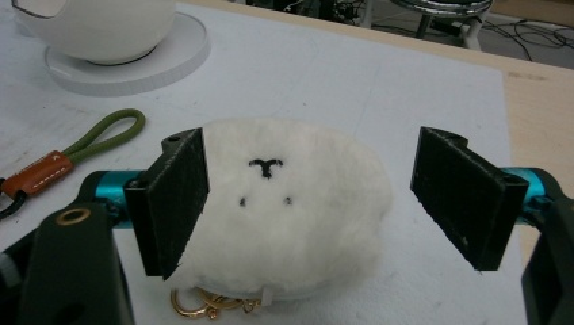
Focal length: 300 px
What depth would a depth sensor at the camera report for the gold clasp at (196, 305)?
A. 7.2 centimetres
B. 15.6 centimetres
C. 74.9 centimetres
D. 34.2 centimetres
=> B. 15.6 centimetres
Is distance camera to the fluffy white pouch at (291, 209) smaller than 9.4 centimetres?
A. No
B. Yes
=> A. No
How far away from the viewer does the spot at pixel (209, 272) sit?
A. 15.8 centimetres
B. 7.4 centimetres
=> A. 15.8 centimetres
Tell me the distance from the camera to the spot at pixel (214, 224).
A. 9.4 centimetres
B. 17.2 centimetres
=> B. 17.2 centimetres
Depth reading at the spot at pixel (25, 46)?
A. 33.6 centimetres
B. 18.0 centimetres
C. 9.6 centimetres
=> A. 33.6 centimetres
am i right that the spot at pixel (257, 56) is further from camera than the spot at pixel (368, 270)
A. No
B. Yes
=> B. Yes
The spot at pixel (554, 54) — depth?
A. 319.0 centimetres
B. 40.2 centimetres
C. 80.2 centimetres
D. 160.0 centimetres
=> D. 160.0 centimetres
Estimate the camera's range to the spot at pixel (286, 176).
A. 19.6 centimetres
B. 39.9 centimetres
C. 13.8 centimetres
D. 28.0 centimetres
=> A. 19.6 centimetres
